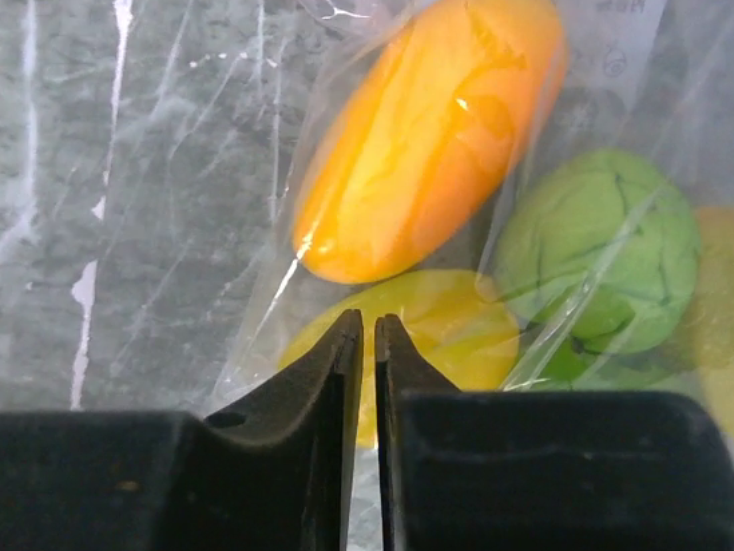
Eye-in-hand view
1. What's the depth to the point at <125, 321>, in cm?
24.5 cm
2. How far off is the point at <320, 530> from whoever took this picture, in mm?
70 mm
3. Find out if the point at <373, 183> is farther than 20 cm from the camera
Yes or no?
No
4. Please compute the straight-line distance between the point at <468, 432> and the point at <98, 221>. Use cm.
24.2 cm
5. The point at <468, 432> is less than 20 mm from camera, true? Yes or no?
No
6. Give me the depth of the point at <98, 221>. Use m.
0.237 m
